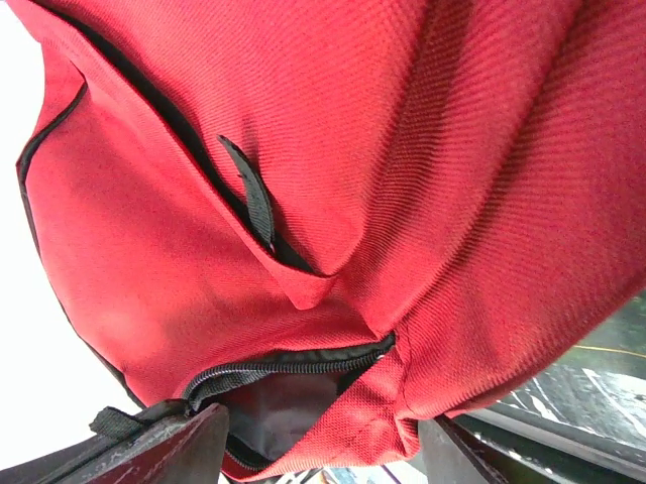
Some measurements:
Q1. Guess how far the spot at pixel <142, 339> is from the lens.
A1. 18.7 centimetres or so.

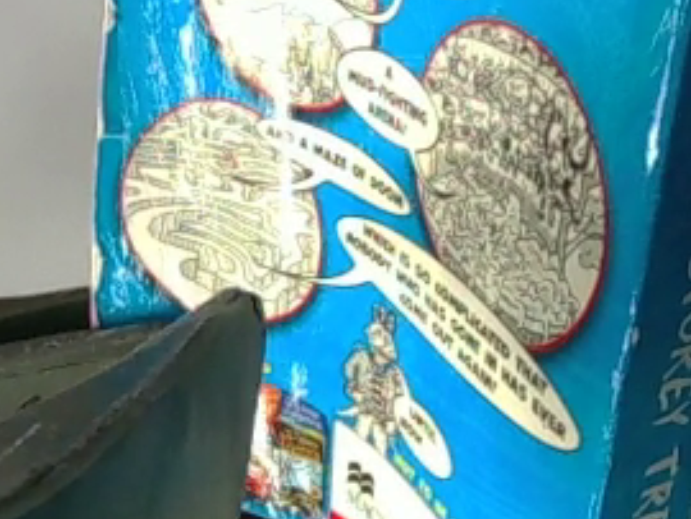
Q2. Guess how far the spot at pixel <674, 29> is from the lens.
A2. 10.2 centimetres or so.

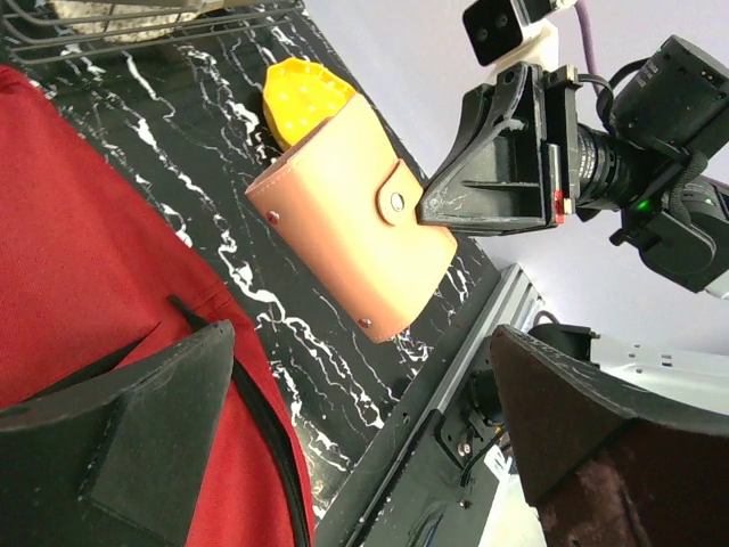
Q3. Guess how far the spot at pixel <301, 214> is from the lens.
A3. 20.1 centimetres or so.

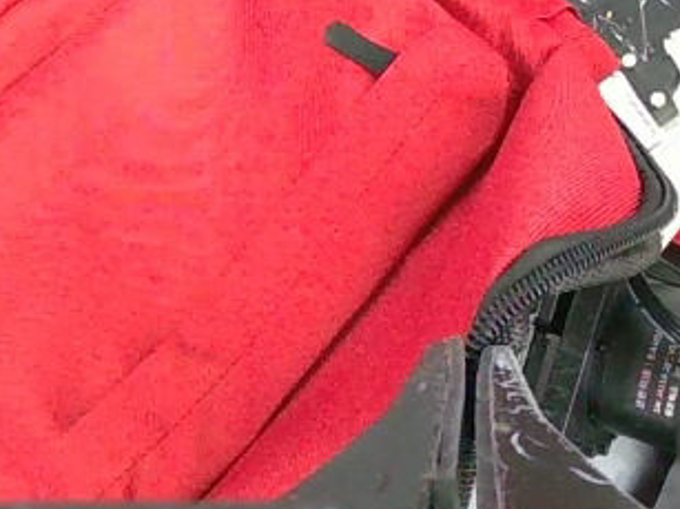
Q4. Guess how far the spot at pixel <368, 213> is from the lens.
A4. 39.6 centimetres or so.

